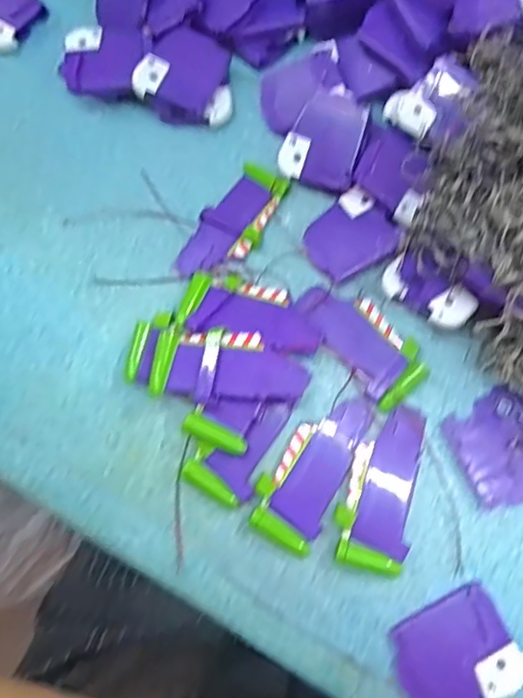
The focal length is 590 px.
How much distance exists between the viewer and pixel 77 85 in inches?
16.03

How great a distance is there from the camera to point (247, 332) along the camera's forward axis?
14.33 inches

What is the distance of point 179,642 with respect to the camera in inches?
19.07

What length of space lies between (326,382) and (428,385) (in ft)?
0.206

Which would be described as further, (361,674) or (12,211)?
(12,211)

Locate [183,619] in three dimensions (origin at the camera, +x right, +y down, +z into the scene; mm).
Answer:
(-51, 192, 480)

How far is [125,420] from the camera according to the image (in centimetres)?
38.3

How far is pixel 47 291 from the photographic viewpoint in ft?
1.342

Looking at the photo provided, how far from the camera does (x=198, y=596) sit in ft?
1.177

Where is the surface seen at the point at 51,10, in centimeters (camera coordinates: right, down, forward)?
(-16.2, -26.4, 45.0)

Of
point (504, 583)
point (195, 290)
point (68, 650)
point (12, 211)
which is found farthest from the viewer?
point (68, 650)

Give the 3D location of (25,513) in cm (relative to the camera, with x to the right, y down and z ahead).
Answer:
(-26.7, 18.2, 77.6)

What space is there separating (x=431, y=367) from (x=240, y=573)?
0.160 m

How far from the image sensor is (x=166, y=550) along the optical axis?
36.6 centimetres

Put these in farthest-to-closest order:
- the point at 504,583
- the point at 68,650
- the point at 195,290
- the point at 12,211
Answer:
1. the point at 68,650
2. the point at 12,211
3. the point at 195,290
4. the point at 504,583

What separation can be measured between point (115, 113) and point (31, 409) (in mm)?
213

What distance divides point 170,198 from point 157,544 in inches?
8.51

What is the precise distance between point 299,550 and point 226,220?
20.7 centimetres

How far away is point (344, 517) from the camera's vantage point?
13.58 inches

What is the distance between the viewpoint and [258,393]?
0.349 metres

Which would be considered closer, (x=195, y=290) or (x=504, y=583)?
(x=504, y=583)

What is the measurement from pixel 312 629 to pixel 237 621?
0.042 m

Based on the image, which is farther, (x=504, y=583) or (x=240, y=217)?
(x=240, y=217)
